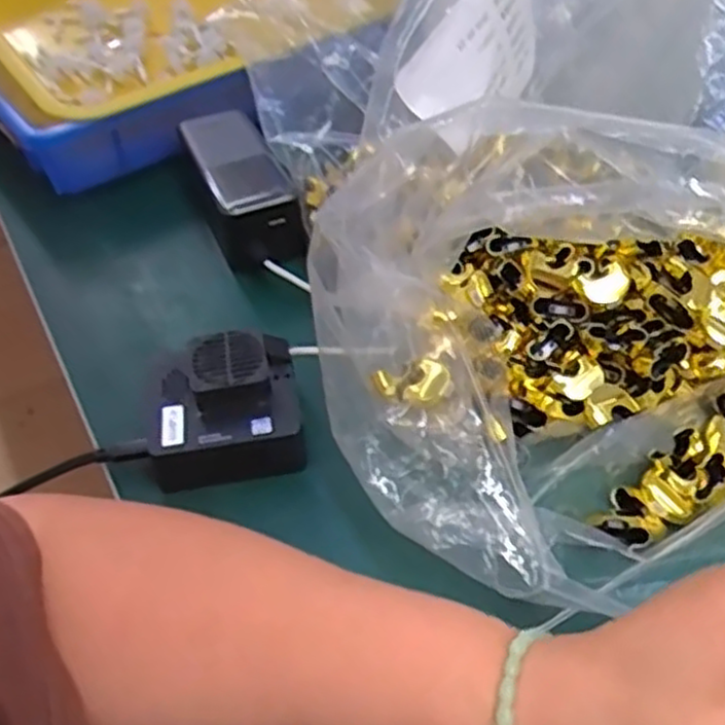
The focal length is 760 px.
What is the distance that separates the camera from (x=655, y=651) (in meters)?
0.218

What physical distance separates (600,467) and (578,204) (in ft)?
0.519

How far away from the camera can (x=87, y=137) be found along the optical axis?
1.853 ft

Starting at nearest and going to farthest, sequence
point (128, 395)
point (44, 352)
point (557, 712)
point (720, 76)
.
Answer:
1. point (557, 712)
2. point (720, 76)
3. point (128, 395)
4. point (44, 352)

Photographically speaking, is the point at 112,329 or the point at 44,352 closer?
the point at 112,329

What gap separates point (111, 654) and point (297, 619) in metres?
0.068

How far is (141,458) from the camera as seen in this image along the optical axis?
407 mm

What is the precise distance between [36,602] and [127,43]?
49.1 cm

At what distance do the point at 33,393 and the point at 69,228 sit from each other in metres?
0.953

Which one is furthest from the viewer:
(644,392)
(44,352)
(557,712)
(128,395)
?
(44,352)

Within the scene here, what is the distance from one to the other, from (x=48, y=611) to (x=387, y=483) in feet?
0.486

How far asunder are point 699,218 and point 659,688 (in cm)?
16.5

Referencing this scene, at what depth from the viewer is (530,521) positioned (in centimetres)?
32.8

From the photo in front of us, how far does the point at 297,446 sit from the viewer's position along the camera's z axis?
0.390 meters

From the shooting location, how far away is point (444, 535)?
338mm

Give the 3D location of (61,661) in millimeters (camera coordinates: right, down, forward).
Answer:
(-109, 108, 277)

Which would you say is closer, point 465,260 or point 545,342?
point 545,342

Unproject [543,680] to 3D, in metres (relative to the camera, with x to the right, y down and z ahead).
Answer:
(0.056, 0.099, 0.237)

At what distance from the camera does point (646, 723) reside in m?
0.214

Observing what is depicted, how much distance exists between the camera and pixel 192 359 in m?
0.404

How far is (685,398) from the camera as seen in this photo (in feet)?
1.303

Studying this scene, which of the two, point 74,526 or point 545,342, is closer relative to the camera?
point 74,526

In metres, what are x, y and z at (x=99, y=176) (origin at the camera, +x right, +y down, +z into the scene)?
(-0.211, -0.149, 0.612)
